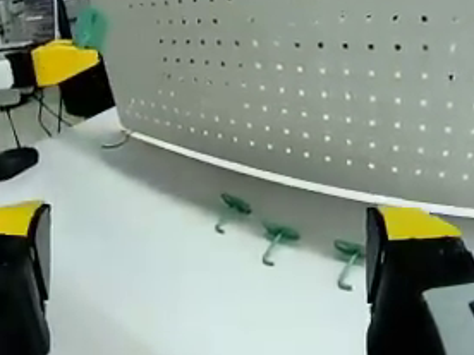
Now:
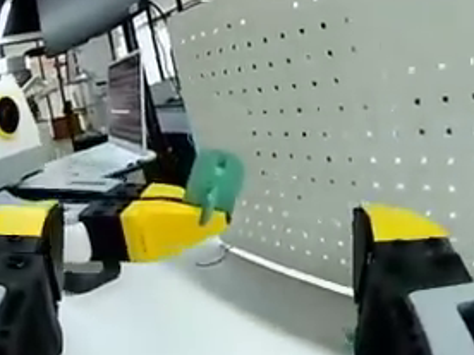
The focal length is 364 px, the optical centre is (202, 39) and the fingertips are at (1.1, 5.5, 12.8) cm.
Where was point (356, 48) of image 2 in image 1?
out of view
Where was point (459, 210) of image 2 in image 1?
[353, 115]
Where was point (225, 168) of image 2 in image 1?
[96, 21]
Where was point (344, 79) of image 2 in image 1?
out of view
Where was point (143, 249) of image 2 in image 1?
[44, 73]
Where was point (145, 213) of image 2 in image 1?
[46, 50]
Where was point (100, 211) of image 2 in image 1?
[19, 51]
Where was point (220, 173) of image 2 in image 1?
[92, 25]
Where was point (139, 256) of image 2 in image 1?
[43, 80]
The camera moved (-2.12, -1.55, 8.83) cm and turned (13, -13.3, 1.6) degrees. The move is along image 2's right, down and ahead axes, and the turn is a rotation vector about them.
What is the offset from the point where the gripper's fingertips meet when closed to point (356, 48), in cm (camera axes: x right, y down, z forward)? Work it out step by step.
Match in image 1: out of view, so can't triangulate
Depth ≈ 29.3 cm
Right of the camera ≈ 13.2 cm
Down from the camera ≈ 0.8 cm
From the fingertips = (right, down, depth) − fingertips = (13.2, 0.8, 29.3) − (1.1, 5.5, 12.8) = (12.1, -4.7, 16.5) cm
If I closed now, would that point be between the fingertips? no
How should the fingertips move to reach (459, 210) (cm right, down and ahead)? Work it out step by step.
Match in image 1: (353, 115)
Lens distortion: too large to triangulate
Depth ≈ 21.9 cm
Right of the camera ≈ 21.1 cm
Down from the camera ≈ 14.1 cm
From the fingertips = (right, down, depth) − fingertips = (21.1, 14.1, 21.9) − (1.1, 5.5, 12.8) = (20.0, 8.6, 9.1) cm
If I closed now, would that point be between the fingertips? no
